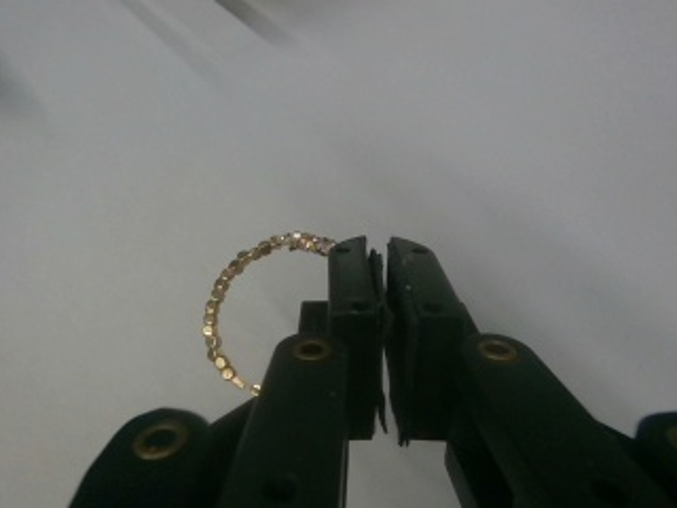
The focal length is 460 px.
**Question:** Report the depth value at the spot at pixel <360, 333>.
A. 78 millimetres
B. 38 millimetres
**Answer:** A. 78 millimetres

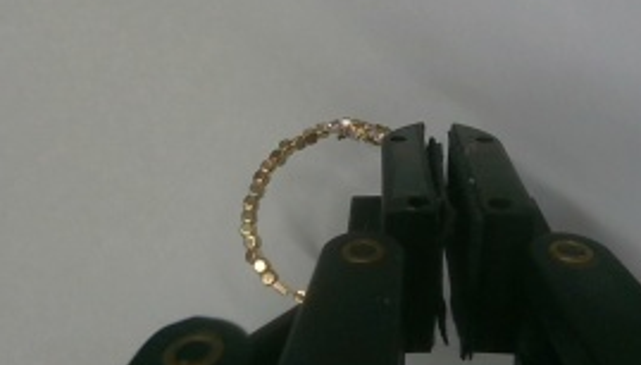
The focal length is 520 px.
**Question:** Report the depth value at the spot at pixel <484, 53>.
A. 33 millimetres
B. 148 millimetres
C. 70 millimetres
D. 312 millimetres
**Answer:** B. 148 millimetres

